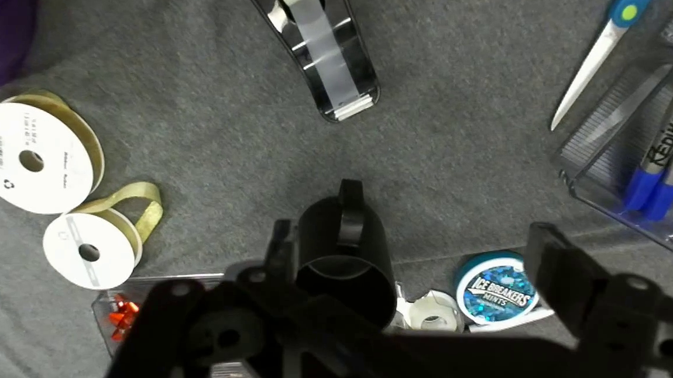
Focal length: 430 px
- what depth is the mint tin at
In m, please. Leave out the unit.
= 0.419
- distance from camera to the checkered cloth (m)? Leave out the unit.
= checkered cloth not found
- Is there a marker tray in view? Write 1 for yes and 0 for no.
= 1
